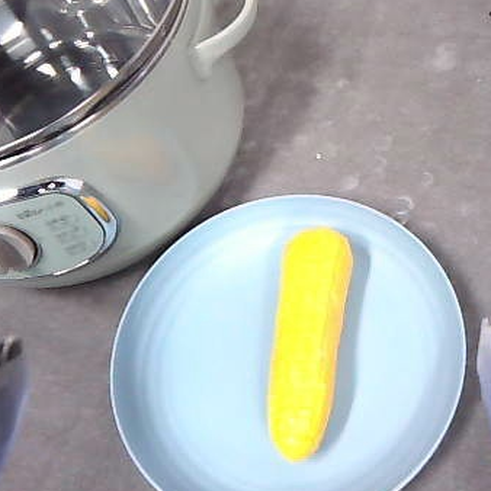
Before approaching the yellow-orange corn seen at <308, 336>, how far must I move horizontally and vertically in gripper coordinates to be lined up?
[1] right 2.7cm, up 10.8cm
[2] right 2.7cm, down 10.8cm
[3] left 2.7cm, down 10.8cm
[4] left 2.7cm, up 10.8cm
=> [2]
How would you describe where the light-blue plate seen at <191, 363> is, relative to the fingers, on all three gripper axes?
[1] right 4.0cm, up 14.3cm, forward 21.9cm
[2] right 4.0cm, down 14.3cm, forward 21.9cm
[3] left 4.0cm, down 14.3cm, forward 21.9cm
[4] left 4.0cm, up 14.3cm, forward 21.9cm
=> [3]
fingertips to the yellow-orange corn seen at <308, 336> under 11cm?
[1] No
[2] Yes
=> [1]
